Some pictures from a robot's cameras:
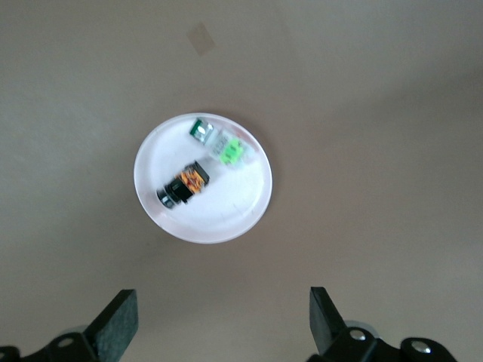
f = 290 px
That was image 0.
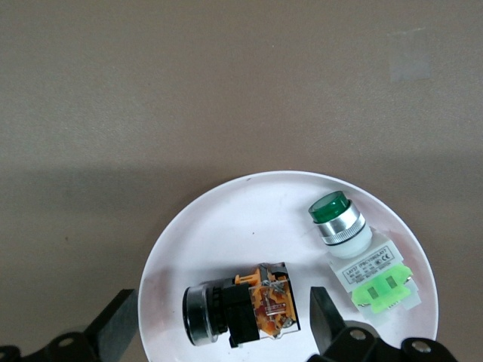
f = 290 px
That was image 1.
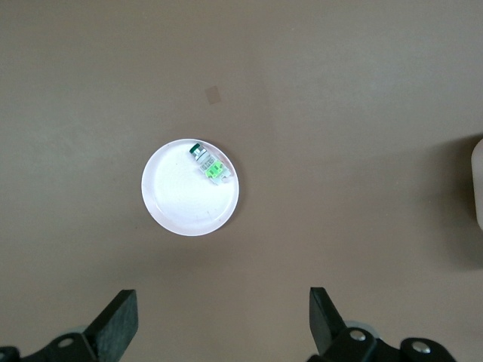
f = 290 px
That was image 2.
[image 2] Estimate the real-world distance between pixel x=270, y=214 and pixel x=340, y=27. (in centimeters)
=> It comes to 35.9 cm.
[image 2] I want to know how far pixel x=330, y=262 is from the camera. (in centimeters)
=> I'd say 57.2 cm.
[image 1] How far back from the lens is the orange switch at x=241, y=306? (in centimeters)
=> Its depth is about 17.0 cm.
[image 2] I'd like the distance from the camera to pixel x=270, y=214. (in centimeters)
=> It's 56.5 cm away.
